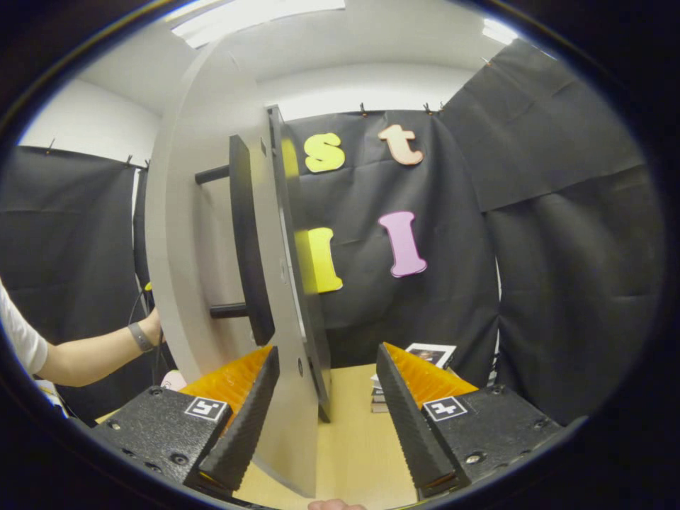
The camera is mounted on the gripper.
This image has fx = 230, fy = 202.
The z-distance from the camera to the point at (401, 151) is eighty-five centimetres.
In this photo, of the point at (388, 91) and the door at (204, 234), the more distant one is the point at (388, 91).
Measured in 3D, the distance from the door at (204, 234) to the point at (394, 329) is eighty-one centimetres.
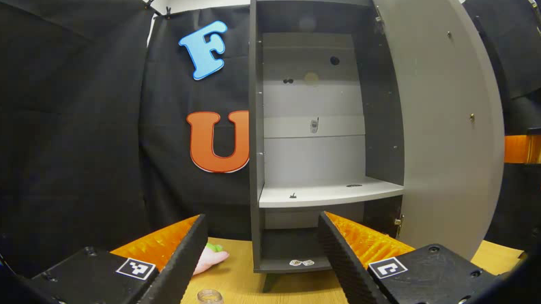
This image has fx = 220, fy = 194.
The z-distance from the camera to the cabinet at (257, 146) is forty-four centimetres.
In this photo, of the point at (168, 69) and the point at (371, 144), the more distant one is the point at (168, 69).
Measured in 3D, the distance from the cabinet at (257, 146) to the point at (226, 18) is ninety-seven centimetres.
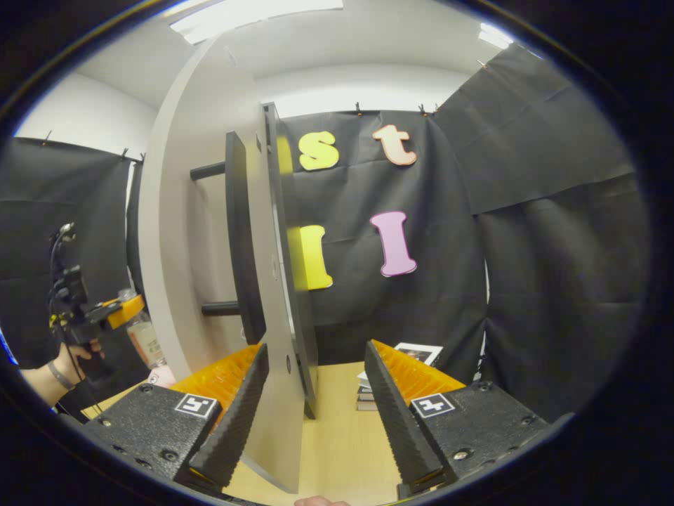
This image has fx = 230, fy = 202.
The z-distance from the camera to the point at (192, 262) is ten centimetres.
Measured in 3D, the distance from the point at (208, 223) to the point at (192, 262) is four centimetres.
